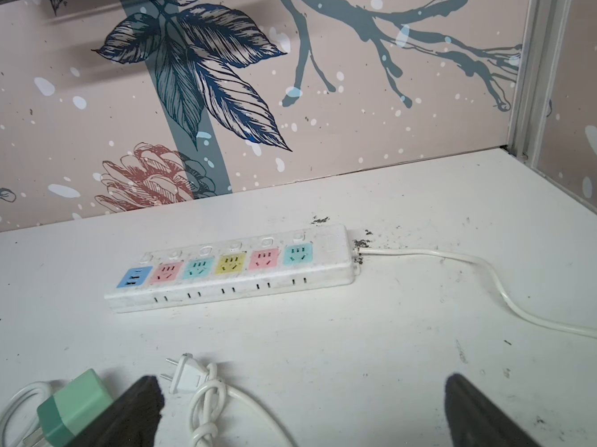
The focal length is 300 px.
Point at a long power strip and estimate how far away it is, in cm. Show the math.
Pixel: (298, 260)
Endpoints: (117, 284), (350, 253)
Apparent span = sqrt((350 - 117)**2 + (284 - 253)**2) = 235 px
Actual span ~ 28.9 cm
Depth = focal length * actual span / apparent span = 300 * 28.9 / 235 = 36.9 cm
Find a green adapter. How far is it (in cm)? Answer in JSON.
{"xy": [79, 403], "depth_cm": 25.3}
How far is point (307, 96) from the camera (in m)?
0.555
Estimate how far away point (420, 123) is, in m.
0.568
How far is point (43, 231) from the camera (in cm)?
62.1
